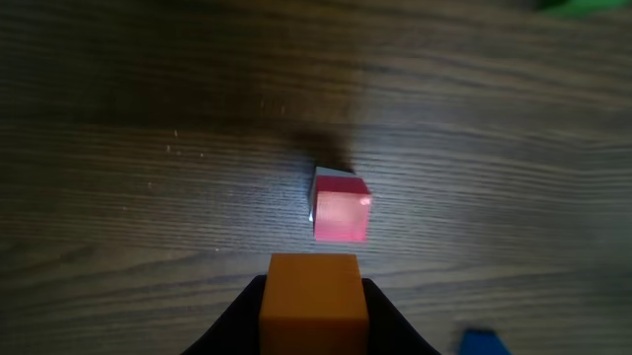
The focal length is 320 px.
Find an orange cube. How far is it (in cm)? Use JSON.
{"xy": [312, 315], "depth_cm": 7.3}
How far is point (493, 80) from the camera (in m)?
0.187
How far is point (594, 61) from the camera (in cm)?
18.6
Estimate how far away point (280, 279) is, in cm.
8.3
